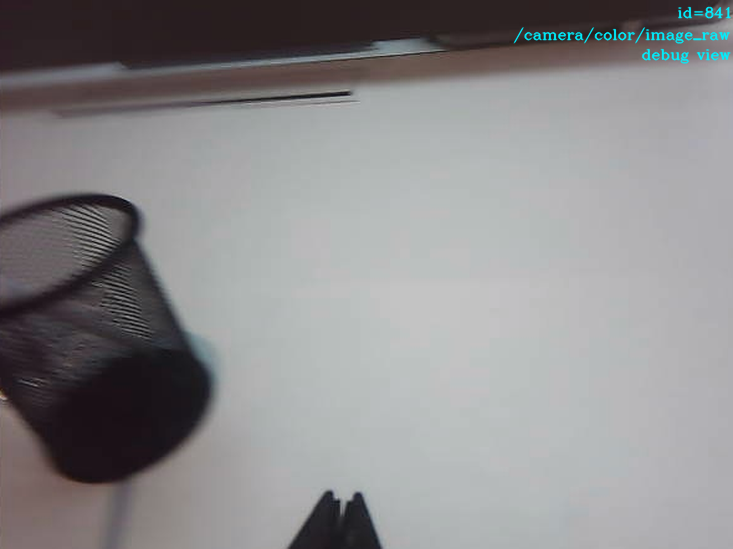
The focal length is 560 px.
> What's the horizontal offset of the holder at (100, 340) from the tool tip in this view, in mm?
115 millimetres left
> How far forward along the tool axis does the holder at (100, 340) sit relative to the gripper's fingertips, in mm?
123 millimetres
